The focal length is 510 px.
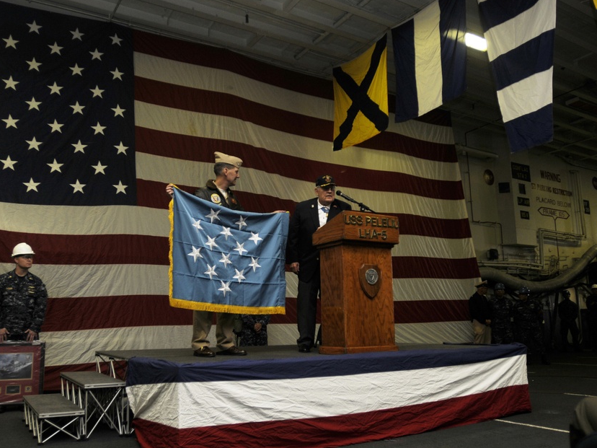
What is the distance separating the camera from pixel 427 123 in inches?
388

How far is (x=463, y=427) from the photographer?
3.61 meters

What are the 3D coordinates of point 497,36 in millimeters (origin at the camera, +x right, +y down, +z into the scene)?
(2075, -1955, 5422)

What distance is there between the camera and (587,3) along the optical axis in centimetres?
750

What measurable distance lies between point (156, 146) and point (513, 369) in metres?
4.89

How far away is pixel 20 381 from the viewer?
15.3ft

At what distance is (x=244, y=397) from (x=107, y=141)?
4.50m

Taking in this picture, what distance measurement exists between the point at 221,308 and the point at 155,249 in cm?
314

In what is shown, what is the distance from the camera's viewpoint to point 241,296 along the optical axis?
144 inches

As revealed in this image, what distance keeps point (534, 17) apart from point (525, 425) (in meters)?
3.83

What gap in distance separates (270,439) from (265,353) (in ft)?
2.98

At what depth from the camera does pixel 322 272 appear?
3691 mm

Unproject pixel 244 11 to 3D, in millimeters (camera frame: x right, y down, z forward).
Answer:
(-765, -2976, 7119)

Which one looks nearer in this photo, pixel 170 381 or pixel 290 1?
pixel 170 381

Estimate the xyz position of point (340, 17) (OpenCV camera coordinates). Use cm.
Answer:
(61, -299, 745)

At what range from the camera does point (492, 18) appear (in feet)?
18.0

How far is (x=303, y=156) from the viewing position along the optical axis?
8.06 m

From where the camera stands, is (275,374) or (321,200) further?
(321,200)

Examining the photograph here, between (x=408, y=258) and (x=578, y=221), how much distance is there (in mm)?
7805

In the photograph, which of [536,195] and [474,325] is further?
[536,195]

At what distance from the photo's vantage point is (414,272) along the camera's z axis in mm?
8916

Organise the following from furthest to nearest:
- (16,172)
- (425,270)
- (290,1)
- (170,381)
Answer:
1. (425,270)
2. (290,1)
3. (16,172)
4. (170,381)

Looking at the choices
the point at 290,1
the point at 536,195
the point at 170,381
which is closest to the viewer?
the point at 170,381
